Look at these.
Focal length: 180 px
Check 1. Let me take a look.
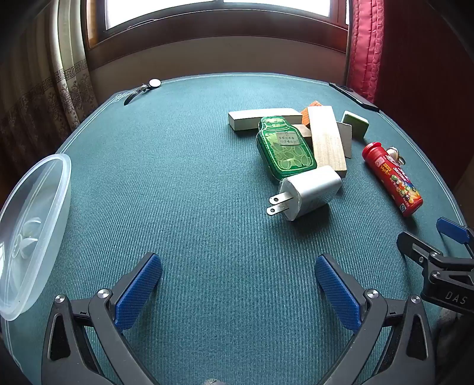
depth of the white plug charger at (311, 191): 11.2 cm
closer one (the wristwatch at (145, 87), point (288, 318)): point (288, 318)
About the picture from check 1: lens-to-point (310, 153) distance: 14.9 cm
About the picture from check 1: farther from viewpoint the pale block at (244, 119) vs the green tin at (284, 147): the pale block
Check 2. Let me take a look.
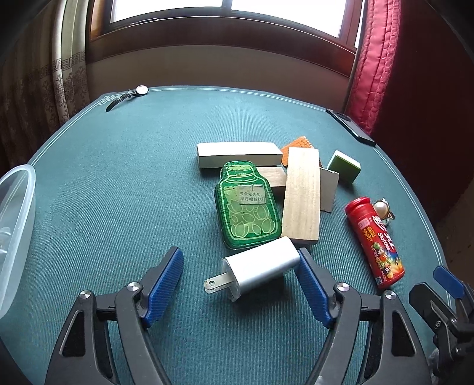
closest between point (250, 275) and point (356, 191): point (250, 275)
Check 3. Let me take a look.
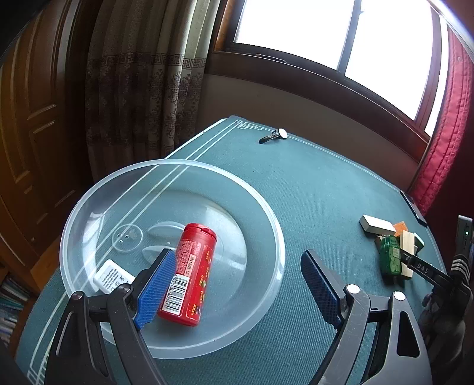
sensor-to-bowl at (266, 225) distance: 19.2 cm
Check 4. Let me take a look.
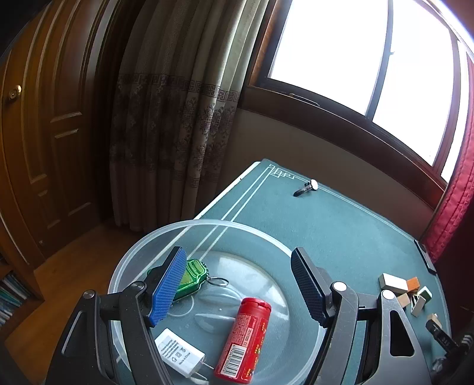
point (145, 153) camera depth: 75.0 cm
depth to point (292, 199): 41.9 cm
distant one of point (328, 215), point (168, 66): point (168, 66)
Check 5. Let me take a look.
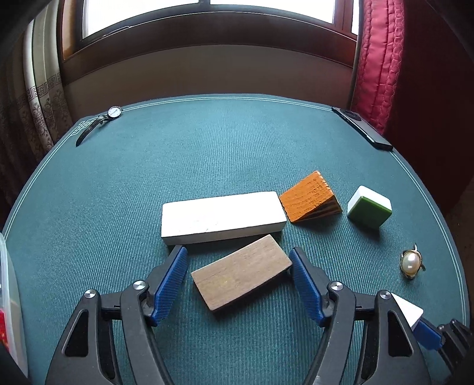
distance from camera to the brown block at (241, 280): 10.2 cm
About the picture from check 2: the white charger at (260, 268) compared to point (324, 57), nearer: the white charger at (260, 268)
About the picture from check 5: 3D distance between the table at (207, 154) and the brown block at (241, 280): 14.6 cm
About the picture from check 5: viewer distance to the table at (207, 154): 20.2 cm
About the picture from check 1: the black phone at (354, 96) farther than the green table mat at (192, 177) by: 18.6 cm
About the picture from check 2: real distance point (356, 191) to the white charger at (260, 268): 19.1 cm
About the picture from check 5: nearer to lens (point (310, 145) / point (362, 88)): point (310, 145)
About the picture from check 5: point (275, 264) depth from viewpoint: 10.9 cm
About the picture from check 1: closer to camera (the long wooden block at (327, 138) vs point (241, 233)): point (241, 233)
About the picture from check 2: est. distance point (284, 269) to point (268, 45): 66.5 cm
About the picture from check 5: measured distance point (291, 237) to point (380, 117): 44.3 cm
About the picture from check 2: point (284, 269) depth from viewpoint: 10.1 cm
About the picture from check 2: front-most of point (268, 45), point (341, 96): point (268, 45)
